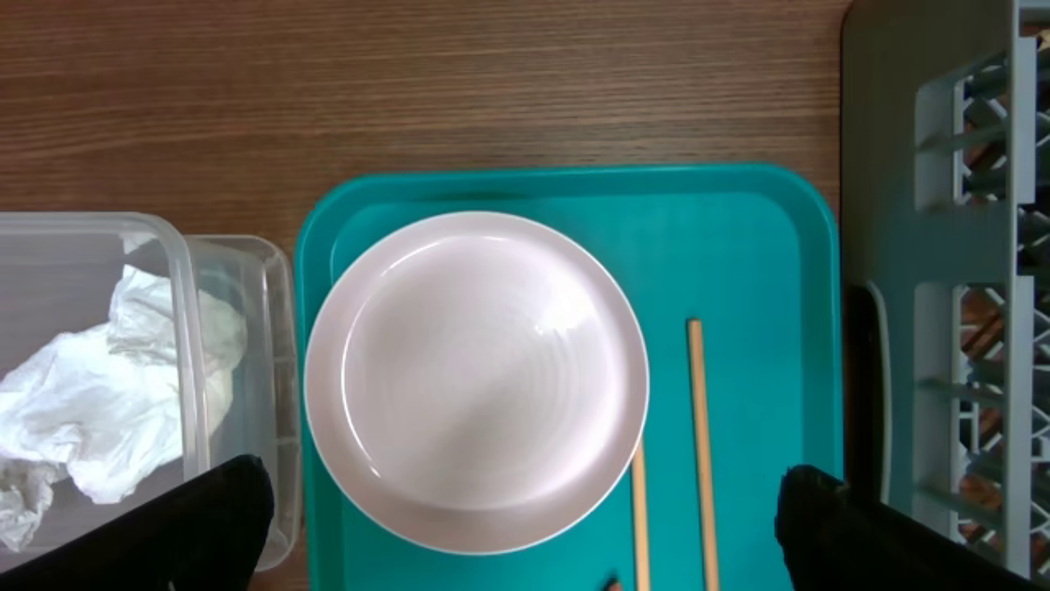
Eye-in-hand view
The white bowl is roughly 18.6 centimetres across.
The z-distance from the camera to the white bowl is 30.5 centimetres.
